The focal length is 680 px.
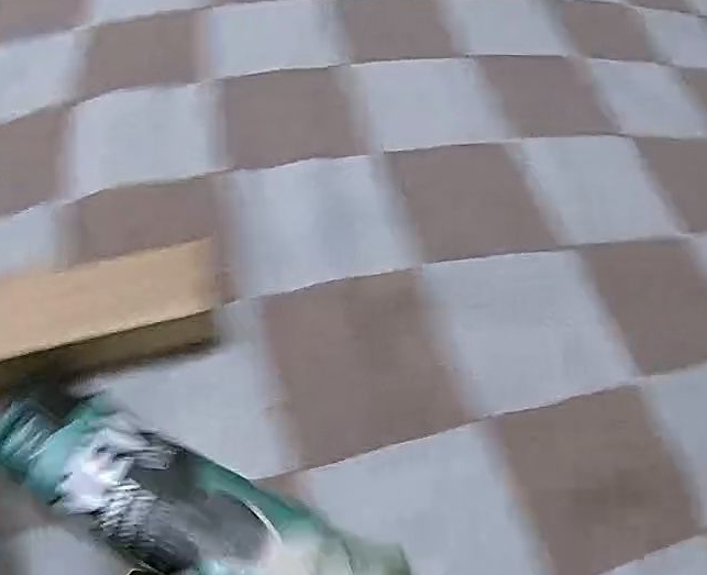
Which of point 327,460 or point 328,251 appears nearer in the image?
point 327,460

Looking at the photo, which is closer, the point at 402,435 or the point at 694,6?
the point at 402,435

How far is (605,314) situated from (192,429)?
0.10m

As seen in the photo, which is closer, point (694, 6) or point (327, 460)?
point (327, 460)

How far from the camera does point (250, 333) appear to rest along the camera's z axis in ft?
0.45

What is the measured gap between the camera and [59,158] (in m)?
0.16

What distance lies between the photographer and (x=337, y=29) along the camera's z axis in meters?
0.20

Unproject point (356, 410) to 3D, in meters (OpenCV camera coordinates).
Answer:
(0.000, 0.024, 0.130)

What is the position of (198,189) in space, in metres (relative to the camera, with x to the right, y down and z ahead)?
(-0.037, -0.023, 0.157)

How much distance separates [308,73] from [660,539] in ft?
0.49

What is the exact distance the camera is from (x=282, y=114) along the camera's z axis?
0.17 m

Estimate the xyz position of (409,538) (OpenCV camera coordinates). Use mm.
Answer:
(9, 45, 117)

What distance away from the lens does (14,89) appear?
0.17 metres

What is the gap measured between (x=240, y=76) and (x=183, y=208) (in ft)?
0.16

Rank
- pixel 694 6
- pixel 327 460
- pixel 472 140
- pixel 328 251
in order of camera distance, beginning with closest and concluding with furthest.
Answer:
pixel 327 460, pixel 328 251, pixel 472 140, pixel 694 6

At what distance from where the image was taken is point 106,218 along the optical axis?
5.86 inches

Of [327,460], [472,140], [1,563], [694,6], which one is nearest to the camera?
[1,563]

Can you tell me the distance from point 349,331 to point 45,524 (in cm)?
7.2

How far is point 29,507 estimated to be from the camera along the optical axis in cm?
11.1

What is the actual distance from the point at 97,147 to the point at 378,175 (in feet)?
0.23

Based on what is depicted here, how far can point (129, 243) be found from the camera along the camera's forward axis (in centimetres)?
14.6

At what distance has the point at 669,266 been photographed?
161mm

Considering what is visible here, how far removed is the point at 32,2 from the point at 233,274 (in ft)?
0.44
